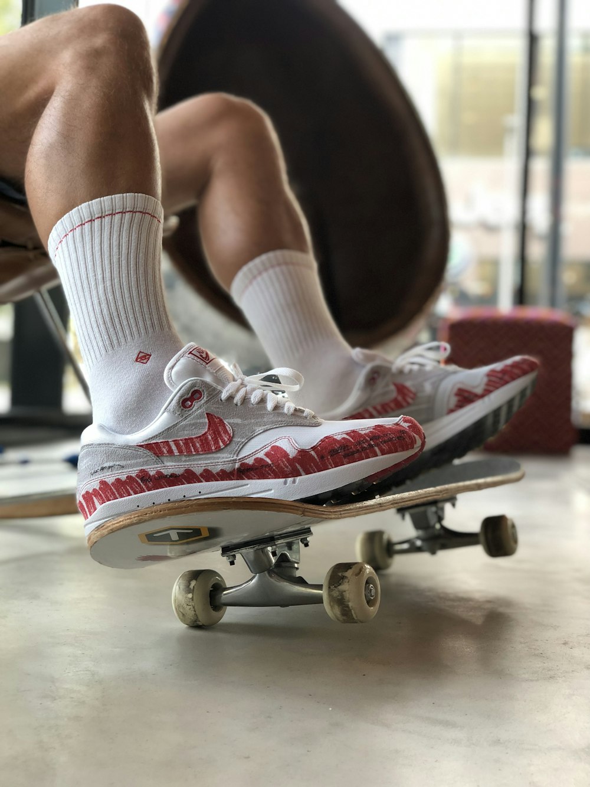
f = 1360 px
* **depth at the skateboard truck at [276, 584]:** 124.5 centimeters
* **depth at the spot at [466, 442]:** 137.8 centimeters
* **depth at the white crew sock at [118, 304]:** 115.6 centimeters
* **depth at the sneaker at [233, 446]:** 113.5 centimeters
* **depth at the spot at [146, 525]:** 109.8 centimeters
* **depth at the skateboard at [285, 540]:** 121.7 centimeters
